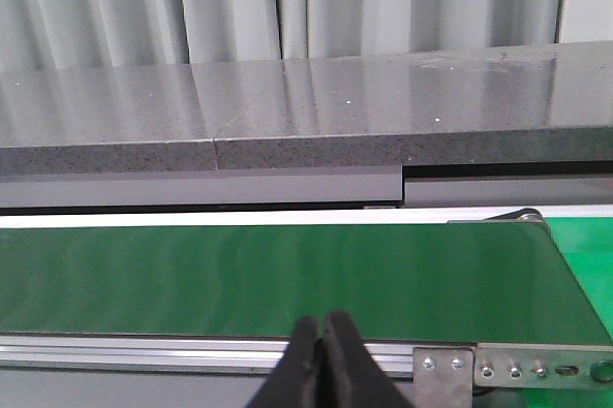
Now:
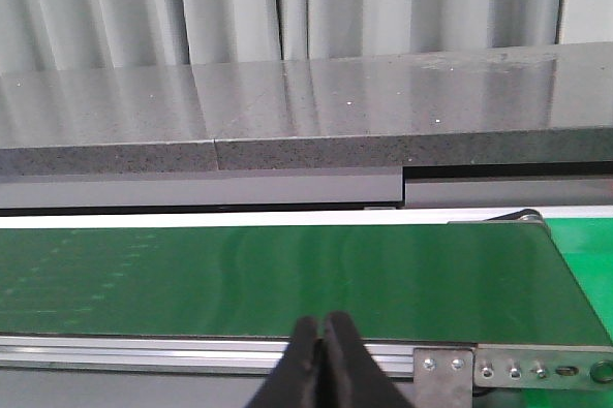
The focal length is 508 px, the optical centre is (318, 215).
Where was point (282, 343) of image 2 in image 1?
[283, 343]
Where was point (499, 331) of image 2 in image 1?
[499, 330]
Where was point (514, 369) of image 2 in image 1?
[514, 368]
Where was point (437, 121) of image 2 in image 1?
[437, 120]
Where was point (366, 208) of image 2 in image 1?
[366, 207]
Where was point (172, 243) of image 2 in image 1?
[171, 242]
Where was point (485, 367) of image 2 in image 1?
[485, 366]
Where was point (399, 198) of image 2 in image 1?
[399, 198]
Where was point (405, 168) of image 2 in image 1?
[405, 168]
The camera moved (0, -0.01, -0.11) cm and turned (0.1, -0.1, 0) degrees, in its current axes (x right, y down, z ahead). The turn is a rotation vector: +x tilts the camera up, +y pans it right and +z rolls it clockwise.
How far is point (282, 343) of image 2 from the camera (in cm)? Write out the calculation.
In image 1: (283, 343)
Lens distortion: small
Without the rotation = (283, 343) rotated by (-0.1, 0.1, 0) degrees = (284, 344)
Disparity in x = 284 - 282 = 2 px, too small to triangulate
Estimated depth: about 30.5 cm
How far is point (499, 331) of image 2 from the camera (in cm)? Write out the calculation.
In image 1: (499, 330)
Lens distortion: small
Without the rotation = (499, 330) rotated by (-0.1, 0.1, 0) degrees = (500, 331)
Disparity in x = 500 - 499 = 1 px, too small to triangulate
Estimated depth: about 29.6 cm
